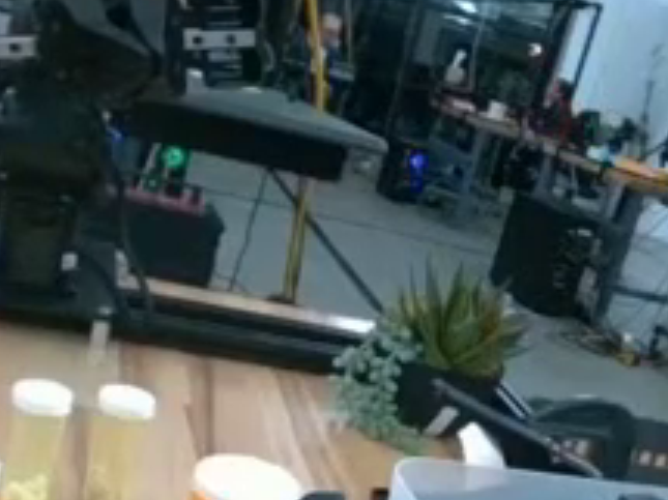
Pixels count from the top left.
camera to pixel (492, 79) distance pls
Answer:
5.49 metres.
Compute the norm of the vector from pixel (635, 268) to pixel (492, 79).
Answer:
1.29 metres.
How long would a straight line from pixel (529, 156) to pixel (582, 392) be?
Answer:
1.87 metres.
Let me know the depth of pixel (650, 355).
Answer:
4.71 metres.
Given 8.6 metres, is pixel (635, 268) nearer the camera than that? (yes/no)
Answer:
Yes.
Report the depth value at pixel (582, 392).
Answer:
3.88 metres.
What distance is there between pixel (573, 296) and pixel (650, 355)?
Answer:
0.52 metres.
